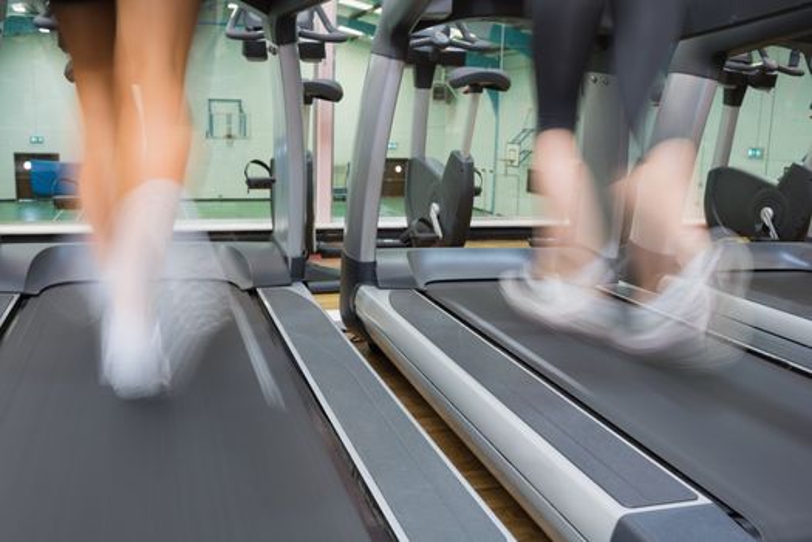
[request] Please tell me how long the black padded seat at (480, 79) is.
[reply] 0.27 meters
